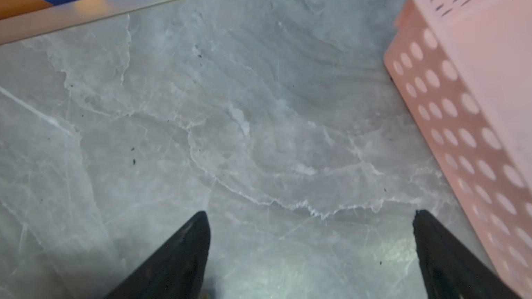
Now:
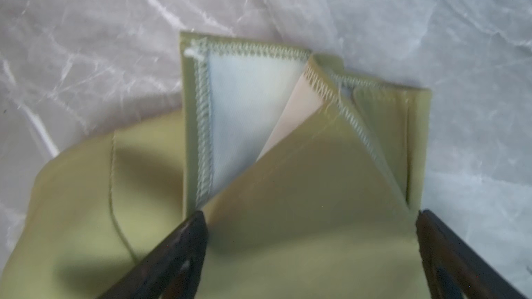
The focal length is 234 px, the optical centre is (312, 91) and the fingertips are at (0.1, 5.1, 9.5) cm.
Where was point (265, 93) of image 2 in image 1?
out of view
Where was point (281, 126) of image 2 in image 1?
out of view
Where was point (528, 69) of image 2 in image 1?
[309, 231]
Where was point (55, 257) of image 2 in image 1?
out of view
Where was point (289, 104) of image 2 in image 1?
out of view
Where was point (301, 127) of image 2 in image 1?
out of view
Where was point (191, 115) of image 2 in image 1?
out of view
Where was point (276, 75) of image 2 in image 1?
out of view
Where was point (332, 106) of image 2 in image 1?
out of view
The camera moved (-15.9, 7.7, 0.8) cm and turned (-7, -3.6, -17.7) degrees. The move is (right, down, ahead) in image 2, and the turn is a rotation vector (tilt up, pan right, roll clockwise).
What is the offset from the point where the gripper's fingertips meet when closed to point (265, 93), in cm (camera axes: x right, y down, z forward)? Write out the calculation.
Match in image 1: out of view, so can't triangulate
Estimated depth ≈ 13.1 cm
Right of the camera = (x - centre x) * depth / focal length = (265 - 312) * 13.1 / 234 = -2.6 cm
Down from the camera = (y - centre y) * depth / focal length = (93 - 91) * 13.1 / 234 = 0.1 cm
From the fingertips = (right, down, depth) - fingertips = (-2.6, 0.1, 13.1) - (0.1, 5.1, 9.5) = (-2.7, -5.0, 3.6) cm
Between the fingers? no
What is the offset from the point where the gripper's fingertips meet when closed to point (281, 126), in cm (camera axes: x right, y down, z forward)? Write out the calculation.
Match in image 1: out of view, so can't triangulate
Estimated depth ≈ 12.8 cm
Right of the camera = (x - centre x) * depth / focal length = (281 - 312) * 12.8 / 234 = -1.7 cm
Down from the camera = (y - centre y) * depth / focal length = (126 - 91) * 12.8 / 234 = 1.9 cm
From the fingertips = (right, down, depth) - fingertips = (-1.7, 1.9, 12.8) - (0.1, 5.1, 9.5) = (-1.8, -3.2, 3.3) cm
Between the fingers? no
